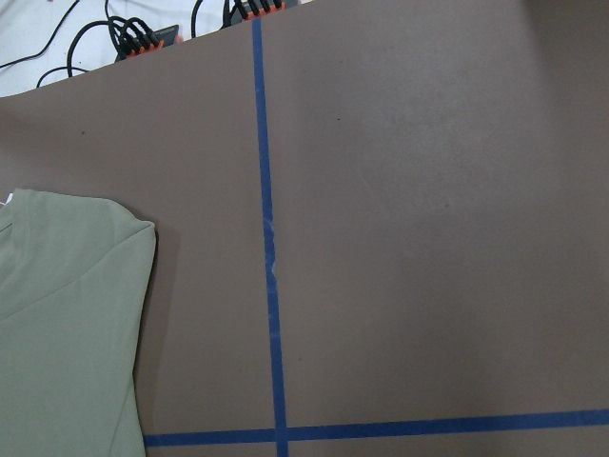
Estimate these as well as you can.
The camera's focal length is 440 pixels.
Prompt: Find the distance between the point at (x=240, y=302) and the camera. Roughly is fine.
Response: about 393mm

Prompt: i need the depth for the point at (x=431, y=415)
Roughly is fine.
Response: about 327mm

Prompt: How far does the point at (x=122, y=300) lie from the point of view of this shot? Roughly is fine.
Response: about 428mm

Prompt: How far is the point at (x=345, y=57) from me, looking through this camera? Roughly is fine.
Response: about 419mm

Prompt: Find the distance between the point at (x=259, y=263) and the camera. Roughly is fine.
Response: about 396mm

